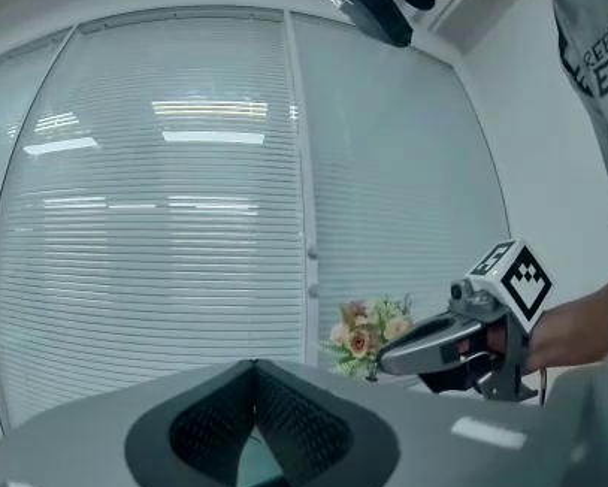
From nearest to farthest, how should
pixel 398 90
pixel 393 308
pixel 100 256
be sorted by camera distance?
pixel 393 308, pixel 100 256, pixel 398 90

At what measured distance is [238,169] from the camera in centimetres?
64.3

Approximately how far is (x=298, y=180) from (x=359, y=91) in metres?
0.543

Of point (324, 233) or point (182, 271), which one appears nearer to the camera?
point (182, 271)

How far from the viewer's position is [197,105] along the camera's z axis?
64.5 centimetres

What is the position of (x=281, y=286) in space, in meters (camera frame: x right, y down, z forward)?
(-0.061, 0.119, 0.618)

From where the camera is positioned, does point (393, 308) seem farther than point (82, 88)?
No

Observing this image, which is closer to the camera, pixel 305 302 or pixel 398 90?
pixel 305 302

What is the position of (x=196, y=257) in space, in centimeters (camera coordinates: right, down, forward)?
(-29.0, 3.8, 56.2)

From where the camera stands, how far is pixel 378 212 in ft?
2.507

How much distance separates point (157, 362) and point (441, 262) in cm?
100.0

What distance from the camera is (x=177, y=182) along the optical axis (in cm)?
58.0

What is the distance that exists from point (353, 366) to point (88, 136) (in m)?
1.017

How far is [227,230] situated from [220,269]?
0.366 feet

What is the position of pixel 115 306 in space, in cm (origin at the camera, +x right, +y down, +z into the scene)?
(-50.7, 17.6, 46.8)

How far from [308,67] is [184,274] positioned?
3.061ft

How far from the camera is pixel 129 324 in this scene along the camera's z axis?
1.549ft

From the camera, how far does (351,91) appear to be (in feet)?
2.805

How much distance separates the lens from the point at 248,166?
2.148 feet

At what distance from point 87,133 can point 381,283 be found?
1117 mm

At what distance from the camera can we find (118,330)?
45.9 centimetres

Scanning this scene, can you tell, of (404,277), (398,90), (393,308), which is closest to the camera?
(393,308)

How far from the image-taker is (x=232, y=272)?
23.02 inches
